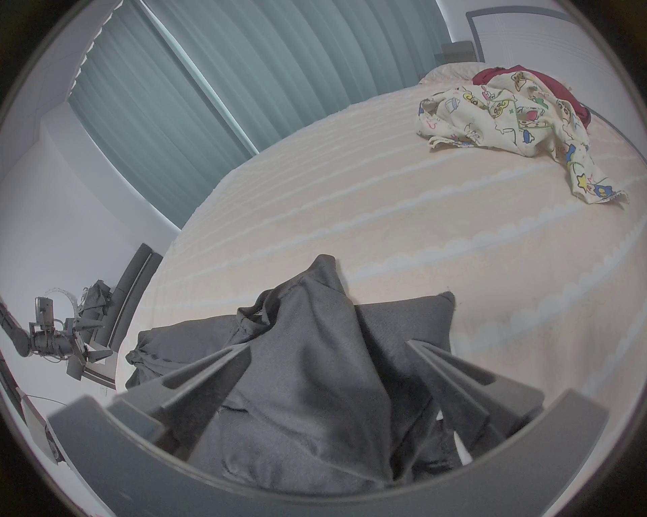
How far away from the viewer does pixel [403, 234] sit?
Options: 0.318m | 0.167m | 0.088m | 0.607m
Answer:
0.167m
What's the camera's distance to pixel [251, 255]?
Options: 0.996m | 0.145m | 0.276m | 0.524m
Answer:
0.276m
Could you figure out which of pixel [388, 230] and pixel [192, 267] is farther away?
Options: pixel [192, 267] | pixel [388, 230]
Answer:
pixel [192, 267]
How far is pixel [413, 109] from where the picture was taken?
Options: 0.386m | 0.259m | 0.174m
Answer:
0.386m
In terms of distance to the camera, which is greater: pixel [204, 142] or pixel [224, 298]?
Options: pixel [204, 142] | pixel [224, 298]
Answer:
pixel [204, 142]
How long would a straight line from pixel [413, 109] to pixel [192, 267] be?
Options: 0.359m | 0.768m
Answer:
0.768m
